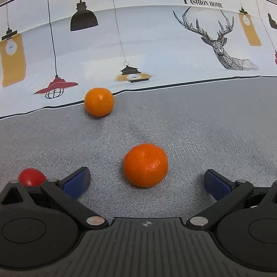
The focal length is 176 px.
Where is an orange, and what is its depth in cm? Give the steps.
Position in the image: (145, 164)
Endpoints: (123, 165), (168, 165)
Apparent span = 168 - 123 = 45 px
Physical span ~ 3.5 cm
Distance from the camera = focal length * physical span / apparent span = 176 * 3.5 / 45 = 13.7 cm
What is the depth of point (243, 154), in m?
0.157
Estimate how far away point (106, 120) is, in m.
0.195
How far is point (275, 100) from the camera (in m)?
0.246
